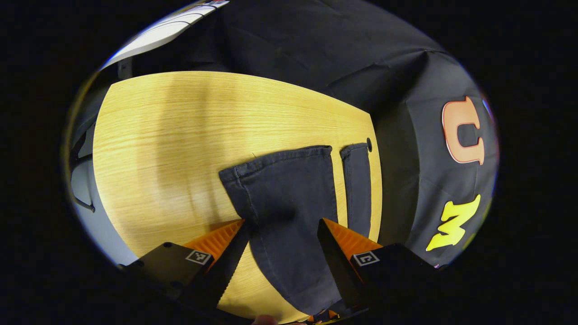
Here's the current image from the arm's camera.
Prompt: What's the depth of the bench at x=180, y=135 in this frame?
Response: Roughly 4.0 inches.

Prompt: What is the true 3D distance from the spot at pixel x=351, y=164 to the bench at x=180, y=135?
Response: Around 11.6 inches.

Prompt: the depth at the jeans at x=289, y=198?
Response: 6.7 inches from the camera.

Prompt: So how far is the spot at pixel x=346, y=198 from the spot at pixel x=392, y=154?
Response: 15.3 inches

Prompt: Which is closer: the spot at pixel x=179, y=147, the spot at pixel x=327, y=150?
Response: The spot at pixel x=179, y=147 is closer.

